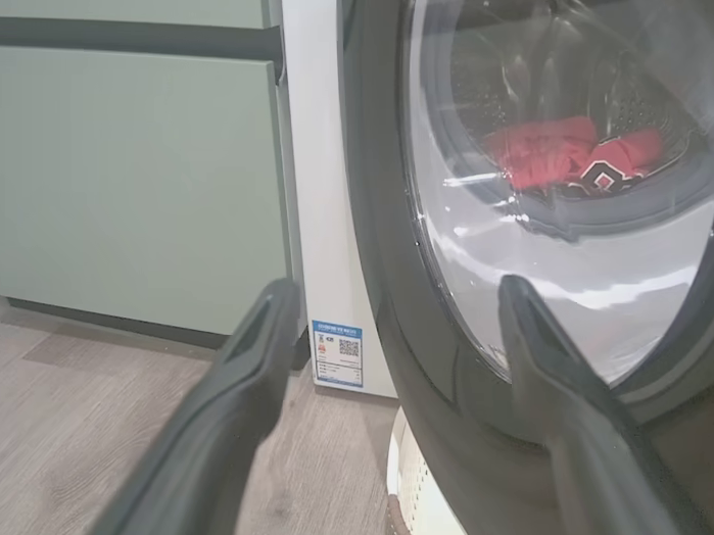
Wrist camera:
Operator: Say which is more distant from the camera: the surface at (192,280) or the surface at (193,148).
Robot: The surface at (192,280).
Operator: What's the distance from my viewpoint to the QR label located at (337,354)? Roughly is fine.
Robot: Approximately 71 centimeters.
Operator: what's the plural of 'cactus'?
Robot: cacti or cactuses
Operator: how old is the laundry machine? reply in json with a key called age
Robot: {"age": "can't tell from the photo"}
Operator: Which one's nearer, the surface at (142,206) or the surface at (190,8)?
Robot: The surface at (190,8).
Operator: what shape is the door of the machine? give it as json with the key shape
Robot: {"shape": "round"}
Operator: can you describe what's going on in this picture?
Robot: a gripper with two dark fingers is in front of a front-loading washer or dryer, with some red fabric visible through its round door. to the left there are pale green cabinet fronts above a greyish wood-look floor. part of a whitish basket-like object peeks out below the door.
